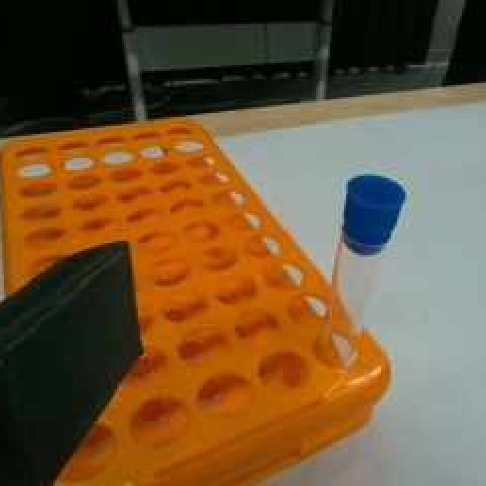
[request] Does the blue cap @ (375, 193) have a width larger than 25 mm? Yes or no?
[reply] No
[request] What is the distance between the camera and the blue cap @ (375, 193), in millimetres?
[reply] That's 124 mm.
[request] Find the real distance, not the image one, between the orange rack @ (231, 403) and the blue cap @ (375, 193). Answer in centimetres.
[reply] Roughly 8.7 cm in a straight line.
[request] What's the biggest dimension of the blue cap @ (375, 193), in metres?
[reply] Around 0.020 m long.
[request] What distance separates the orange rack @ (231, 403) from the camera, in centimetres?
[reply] Looks like 15.2 cm.
